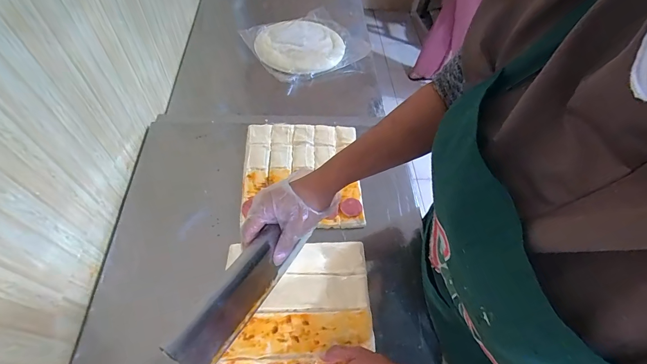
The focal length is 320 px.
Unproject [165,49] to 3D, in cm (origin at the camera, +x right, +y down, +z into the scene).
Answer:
(-43.8, -36.7, 87.9)

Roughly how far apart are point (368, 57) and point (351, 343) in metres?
0.852

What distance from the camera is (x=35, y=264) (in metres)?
0.424

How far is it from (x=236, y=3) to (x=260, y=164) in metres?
0.959

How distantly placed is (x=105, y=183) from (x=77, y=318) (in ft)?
0.748

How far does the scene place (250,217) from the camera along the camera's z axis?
0.402m

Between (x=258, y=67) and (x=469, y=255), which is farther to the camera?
(x=258, y=67)

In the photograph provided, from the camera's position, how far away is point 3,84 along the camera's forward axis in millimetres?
371

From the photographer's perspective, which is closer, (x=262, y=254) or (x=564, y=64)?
(x=564, y=64)

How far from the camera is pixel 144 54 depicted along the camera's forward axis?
747 millimetres

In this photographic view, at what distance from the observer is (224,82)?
1023 mm

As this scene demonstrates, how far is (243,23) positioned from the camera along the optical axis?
4.368 feet

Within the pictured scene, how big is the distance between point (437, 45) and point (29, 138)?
207.9 cm

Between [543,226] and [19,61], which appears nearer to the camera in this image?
[543,226]

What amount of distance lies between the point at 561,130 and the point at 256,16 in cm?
139.8

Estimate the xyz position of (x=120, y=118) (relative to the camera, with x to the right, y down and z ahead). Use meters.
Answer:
(-0.409, -0.128, 0.643)

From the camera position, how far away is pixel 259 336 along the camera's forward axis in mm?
513

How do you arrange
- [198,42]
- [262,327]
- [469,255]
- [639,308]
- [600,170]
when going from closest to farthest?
[639,308], [600,170], [469,255], [262,327], [198,42]

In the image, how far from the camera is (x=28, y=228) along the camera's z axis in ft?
1.353

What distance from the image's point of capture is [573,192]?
19.1 cm

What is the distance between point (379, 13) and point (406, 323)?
8.240ft

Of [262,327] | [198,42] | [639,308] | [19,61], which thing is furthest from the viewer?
[198,42]

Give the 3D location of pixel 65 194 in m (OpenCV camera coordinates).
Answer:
(-0.390, 0.018, 0.481)
